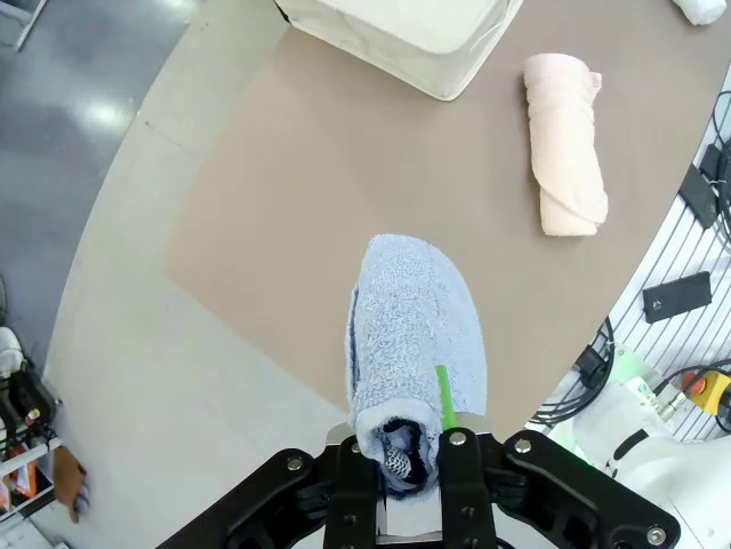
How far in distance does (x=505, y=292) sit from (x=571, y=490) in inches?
17.73

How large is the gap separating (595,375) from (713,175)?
42.6cm

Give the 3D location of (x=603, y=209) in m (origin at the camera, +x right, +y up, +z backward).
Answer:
(0.276, 0.080, -0.418)

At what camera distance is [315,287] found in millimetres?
561

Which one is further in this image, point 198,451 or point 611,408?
point 198,451

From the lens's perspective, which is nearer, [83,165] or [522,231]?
[522,231]

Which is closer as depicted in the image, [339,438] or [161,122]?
[339,438]

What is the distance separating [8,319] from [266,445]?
193.7cm

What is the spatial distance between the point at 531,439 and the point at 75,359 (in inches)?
91.24

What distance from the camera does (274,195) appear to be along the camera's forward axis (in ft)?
1.834

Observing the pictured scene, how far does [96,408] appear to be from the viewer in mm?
1785

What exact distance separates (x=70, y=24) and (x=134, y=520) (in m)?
2.909

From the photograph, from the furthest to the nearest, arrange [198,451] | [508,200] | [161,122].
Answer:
[198,451], [161,122], [508,200]

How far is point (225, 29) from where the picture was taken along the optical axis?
1441 millimetres

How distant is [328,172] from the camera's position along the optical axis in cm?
54.0

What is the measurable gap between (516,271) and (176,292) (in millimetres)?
1444

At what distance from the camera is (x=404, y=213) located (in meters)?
0.527

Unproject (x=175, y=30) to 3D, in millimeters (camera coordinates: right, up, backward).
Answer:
(-847, 1120, -1491)

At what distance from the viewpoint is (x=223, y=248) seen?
1.912 ft

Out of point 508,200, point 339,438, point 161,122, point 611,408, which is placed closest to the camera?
point 339,438

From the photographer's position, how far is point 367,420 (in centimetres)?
10.9

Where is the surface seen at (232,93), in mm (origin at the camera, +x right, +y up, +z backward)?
(-514, 729, -1455)

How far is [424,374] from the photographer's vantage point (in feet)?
0.409
